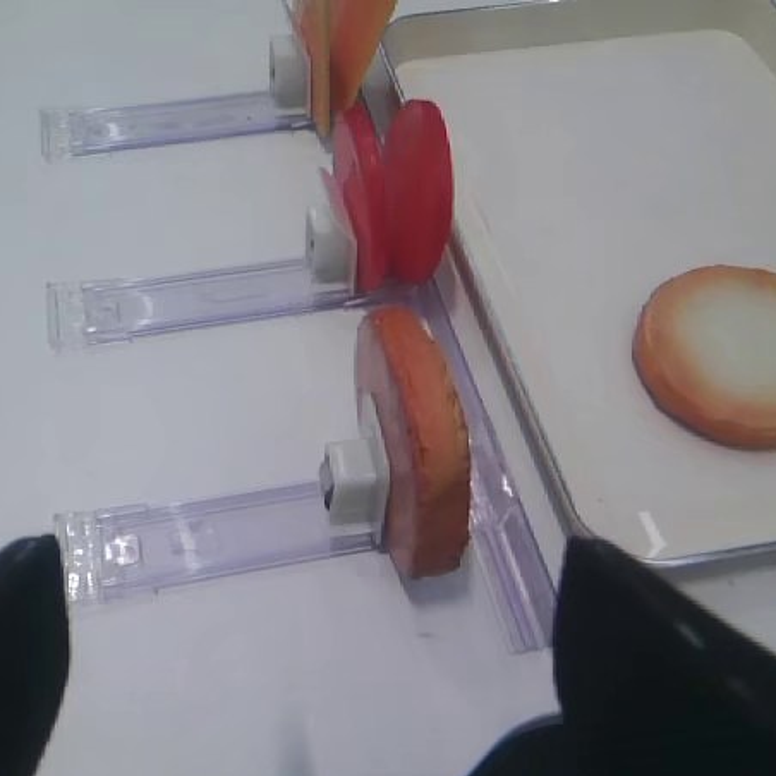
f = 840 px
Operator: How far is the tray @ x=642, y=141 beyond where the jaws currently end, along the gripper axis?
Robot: around 389 mm
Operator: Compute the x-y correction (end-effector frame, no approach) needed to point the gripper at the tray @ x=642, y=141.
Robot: right 195 mm; up 17 mm
